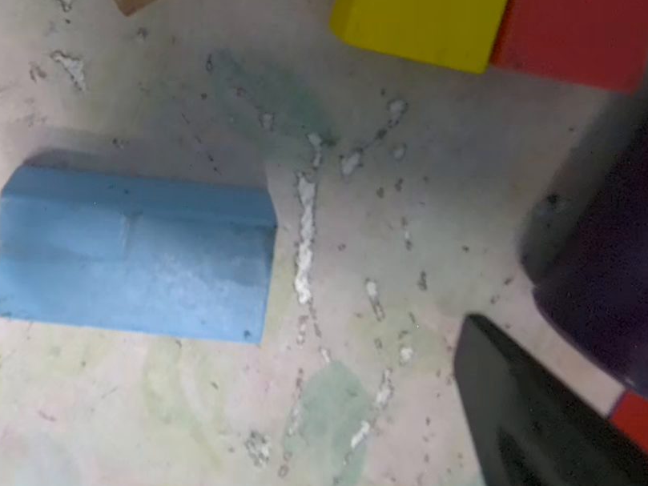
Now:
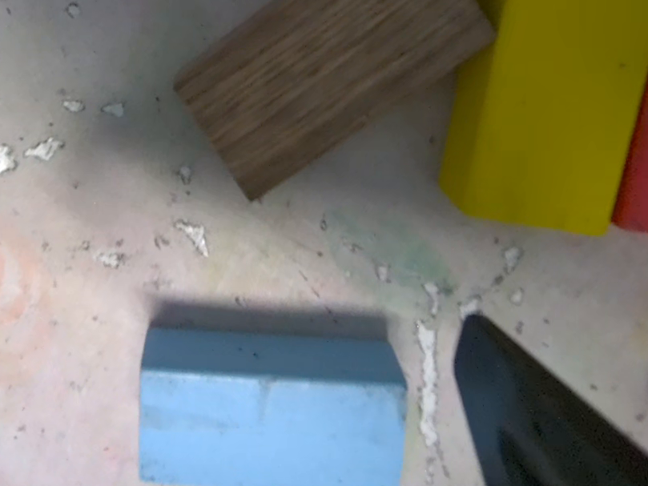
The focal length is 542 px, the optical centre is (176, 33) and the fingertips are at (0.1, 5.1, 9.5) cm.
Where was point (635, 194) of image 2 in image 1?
[516, 31]
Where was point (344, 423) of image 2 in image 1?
[210, 261]
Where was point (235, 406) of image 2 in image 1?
[98, 238]
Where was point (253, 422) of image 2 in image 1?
[116, 257]
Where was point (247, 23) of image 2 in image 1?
out of view
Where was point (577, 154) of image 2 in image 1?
out of view
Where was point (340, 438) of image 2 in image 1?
[206, 278]
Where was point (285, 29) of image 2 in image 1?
out of view
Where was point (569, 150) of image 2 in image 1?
out of view
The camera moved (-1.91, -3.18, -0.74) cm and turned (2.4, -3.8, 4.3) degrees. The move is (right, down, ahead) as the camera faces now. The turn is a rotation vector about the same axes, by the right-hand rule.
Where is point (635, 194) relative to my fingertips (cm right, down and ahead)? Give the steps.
Same point in image 1: (516, 31)
Lens distortion: small
With the camera's turn undone = (516, 31) rotated by (-2.4, 3.8, -4.3) degrees = (568, 26)
Shift in y = 26 - 194 = -168 px
Pixels from centre = 26 - 33 = -7 px
Depth = (focal length * move down - pixels from centre * move ahead) / shift = (542 * (-3.18) - (-7) * (-0.74)) / (-168) = (-1723.56 - 5.18) / (-168) = -1728.74 / (-168) = 10.3 cm
Right of the camera ≈ 8.7 cm
Down from the camera ≈ 2.8 cm
From the fingertips = (right, down, depth) - fingertips = (8.7, 2.8, 10.3) - (0.1, 5.1, 9.5) = (8.6, -2.3, 0.8) cm
Would the fingertips close on that exact spot? no
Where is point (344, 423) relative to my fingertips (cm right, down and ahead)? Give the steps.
Same point in image 1: (210, 261)
Lens distortion: small, but non-square pixels can throw off triangulation
Depth by eye ≈ 12.0 cm
Right of the camera ≈ 3.7 cm
Down from the camera ≈ 8.0 cm
From the fingertips = (right, down, depth) - fingertips = (3.7, 8.0, 12.0) - (0.1, 5.1, 9.5) = (3.6, 2.9, 2.5) cm
Would the fingertips close on that exact spot? no
